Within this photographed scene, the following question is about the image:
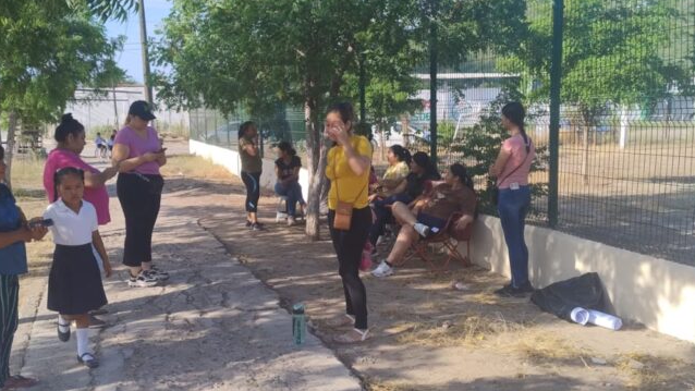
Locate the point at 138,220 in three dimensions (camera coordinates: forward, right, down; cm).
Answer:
(664, -189, 23)

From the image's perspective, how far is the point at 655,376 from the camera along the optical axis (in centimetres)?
471

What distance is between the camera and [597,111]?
6.31m

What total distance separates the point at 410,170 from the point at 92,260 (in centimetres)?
430

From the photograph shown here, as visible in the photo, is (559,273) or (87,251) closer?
(87,251)

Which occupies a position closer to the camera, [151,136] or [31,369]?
[31,369]

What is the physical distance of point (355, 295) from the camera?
17.3ft

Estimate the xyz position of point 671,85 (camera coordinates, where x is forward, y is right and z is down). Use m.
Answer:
(5.54, 2.32, -0.79)

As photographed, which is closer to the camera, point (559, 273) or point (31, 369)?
point (31, 369)

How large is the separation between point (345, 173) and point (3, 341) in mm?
2416

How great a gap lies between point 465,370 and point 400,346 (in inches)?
23.6

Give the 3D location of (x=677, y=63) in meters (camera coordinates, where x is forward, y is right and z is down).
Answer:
(5.55, 2.36, -0.95)

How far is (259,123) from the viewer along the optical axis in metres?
14.9

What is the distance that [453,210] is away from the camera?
7545 millimetres

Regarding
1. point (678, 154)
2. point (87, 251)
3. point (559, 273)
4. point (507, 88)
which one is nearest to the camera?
point (87, 251)

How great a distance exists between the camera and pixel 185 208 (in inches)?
518

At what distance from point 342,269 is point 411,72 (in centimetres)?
415

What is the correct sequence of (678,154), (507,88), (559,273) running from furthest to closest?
(507,88) → (559,273) → (678,154)

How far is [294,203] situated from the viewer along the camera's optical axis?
1081 cm

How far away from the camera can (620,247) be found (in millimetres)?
6199

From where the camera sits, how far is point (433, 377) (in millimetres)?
4729

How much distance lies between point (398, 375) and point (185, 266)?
12.3ft

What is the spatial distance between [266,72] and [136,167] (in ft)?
10.2
